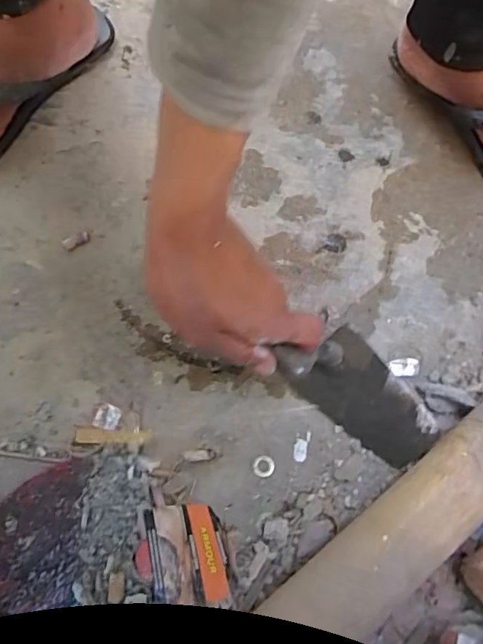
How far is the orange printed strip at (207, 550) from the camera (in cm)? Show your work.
Edge pixels: (200, 504), (217, 607)
Actual size ~ 7.4 cm
Size in the image = sqrt((217 - 200)**2 + (607 - 504)**2) = 104 px
Focal length ~ 530 px
Distance from the camera = focal length * actual size / size in the image = 530 * 7.4 / 104 = 37.7 cm
